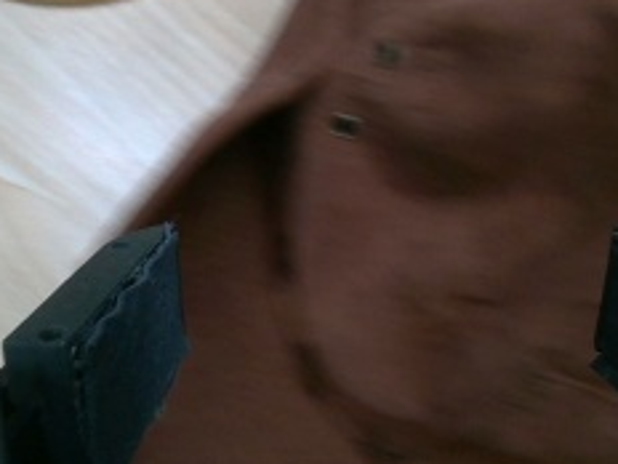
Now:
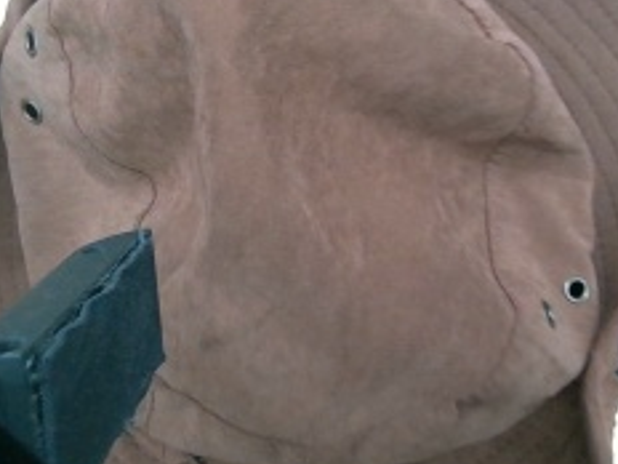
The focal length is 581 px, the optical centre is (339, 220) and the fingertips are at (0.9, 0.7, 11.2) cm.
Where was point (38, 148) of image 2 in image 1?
[342, 163]
